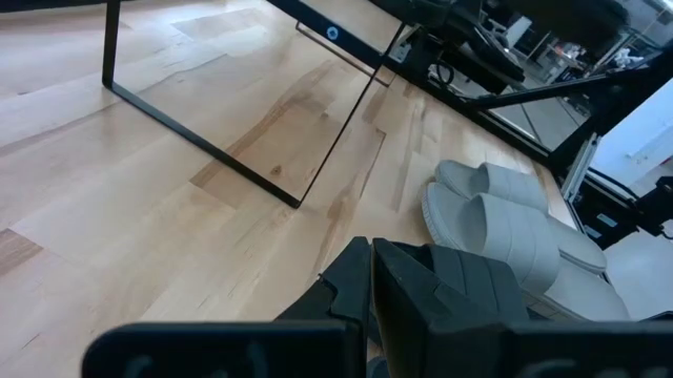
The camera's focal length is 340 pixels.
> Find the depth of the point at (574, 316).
It's 35.5 centimetres away.
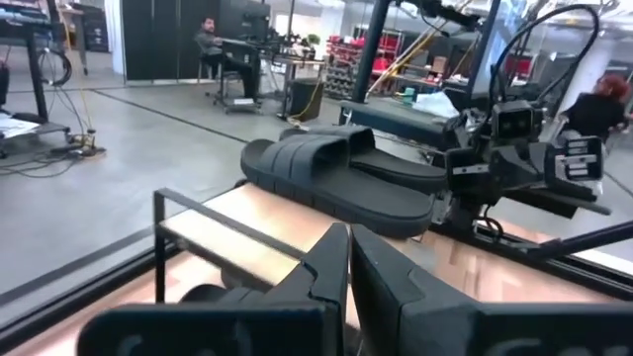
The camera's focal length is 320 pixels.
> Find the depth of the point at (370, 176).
It's 40.1 centimetres away.
